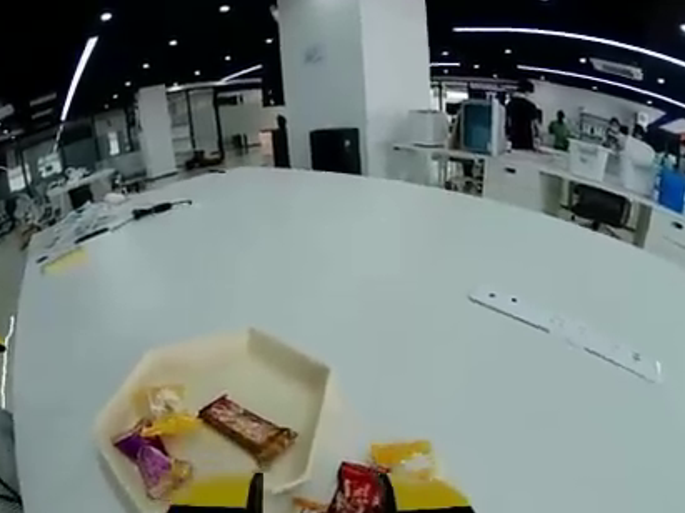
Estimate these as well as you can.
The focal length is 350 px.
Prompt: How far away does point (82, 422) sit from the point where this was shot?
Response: 0.256 metres.

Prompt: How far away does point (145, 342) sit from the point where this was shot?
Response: 0.387 metres.

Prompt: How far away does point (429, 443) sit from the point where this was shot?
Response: 0.245 metres.

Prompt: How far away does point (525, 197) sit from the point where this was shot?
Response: 2.086 metres.

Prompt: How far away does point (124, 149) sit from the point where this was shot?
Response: 5.616 metres.

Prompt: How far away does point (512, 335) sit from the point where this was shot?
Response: 0.379 metres.

